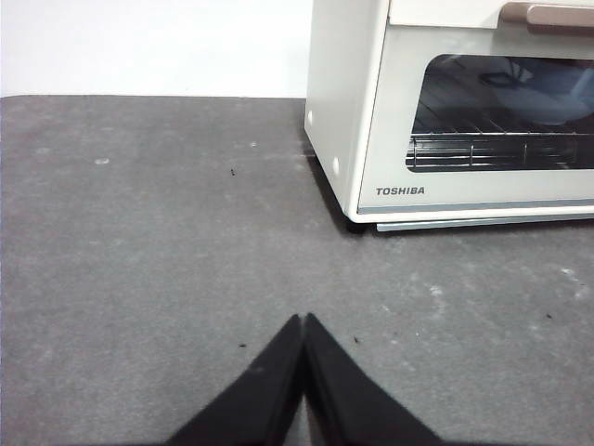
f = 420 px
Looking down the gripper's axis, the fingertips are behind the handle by eighteen centimetres.
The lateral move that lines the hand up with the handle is fifteen centimetres right.
